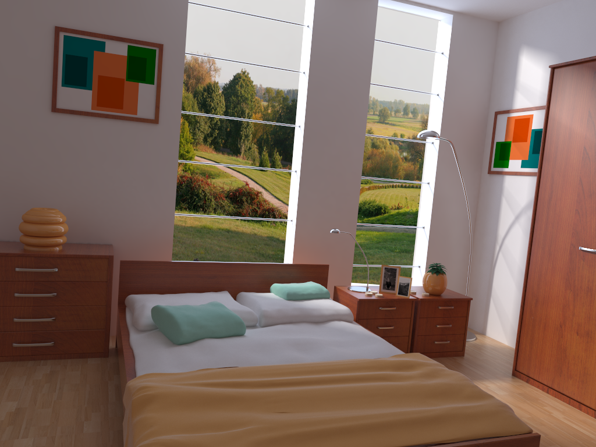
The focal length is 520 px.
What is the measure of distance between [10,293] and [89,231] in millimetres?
642

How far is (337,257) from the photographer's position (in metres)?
4.02

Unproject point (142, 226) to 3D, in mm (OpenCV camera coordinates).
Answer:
(-1043, 22, 3472)

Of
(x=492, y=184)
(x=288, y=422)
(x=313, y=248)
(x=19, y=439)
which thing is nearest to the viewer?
(x=288, y=422)

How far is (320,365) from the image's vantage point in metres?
2.29

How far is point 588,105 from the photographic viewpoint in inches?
116

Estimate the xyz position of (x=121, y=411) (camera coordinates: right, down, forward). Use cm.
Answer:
(-83, 89, 244)

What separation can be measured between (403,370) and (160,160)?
2093mm

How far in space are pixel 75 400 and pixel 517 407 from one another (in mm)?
2339

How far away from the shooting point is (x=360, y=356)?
2558 millimetres

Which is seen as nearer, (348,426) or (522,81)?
(348,426)

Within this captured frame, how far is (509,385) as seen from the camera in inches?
126

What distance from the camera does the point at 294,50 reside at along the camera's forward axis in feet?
19.0

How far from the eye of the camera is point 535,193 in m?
3.27

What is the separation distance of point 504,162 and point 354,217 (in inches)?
51.6

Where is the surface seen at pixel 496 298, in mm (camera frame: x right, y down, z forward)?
(1607, 606, 4184)

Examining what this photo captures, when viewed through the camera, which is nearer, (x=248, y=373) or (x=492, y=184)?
(x=248, y=373)

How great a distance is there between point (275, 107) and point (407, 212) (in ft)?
6.46

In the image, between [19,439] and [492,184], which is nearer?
[19,439]

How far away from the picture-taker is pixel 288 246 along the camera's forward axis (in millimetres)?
3974

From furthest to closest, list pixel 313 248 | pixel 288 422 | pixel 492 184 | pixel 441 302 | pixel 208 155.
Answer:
pixel 208 155 > pixel 492 184 > pixel 313 248 > pixel 441 302 > pixel 288 422

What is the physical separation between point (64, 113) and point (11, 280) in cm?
107

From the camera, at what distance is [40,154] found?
3203mm
